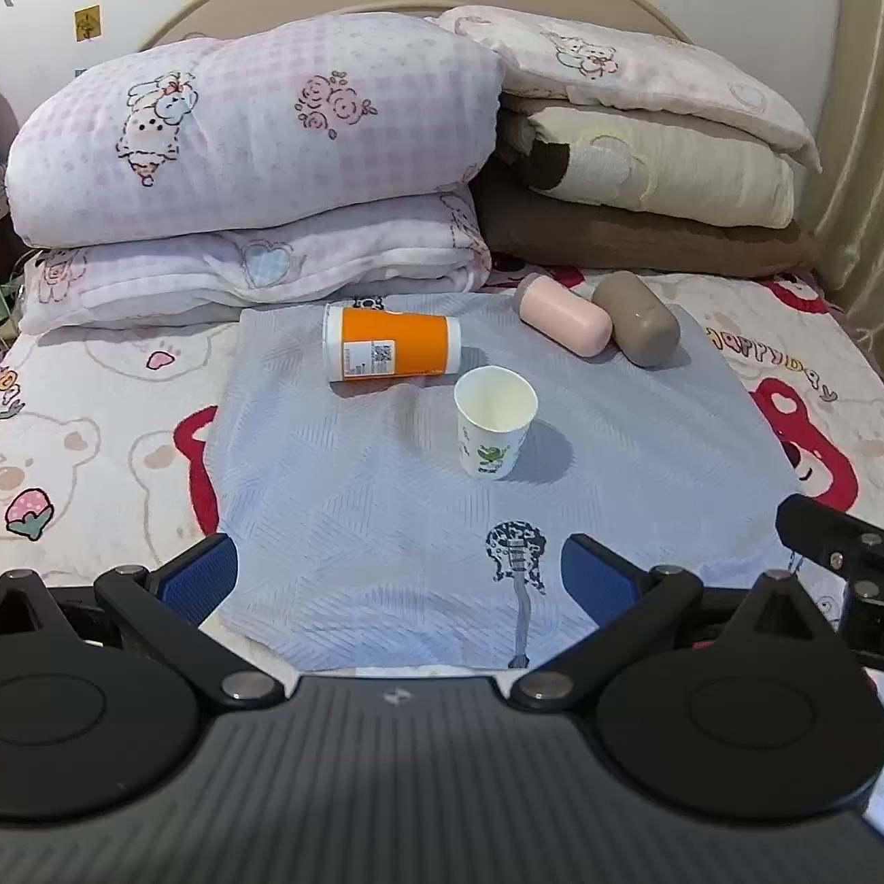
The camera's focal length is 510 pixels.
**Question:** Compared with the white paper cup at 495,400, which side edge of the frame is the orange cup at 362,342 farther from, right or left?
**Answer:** right

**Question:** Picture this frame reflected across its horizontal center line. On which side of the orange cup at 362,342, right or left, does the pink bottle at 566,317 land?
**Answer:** right

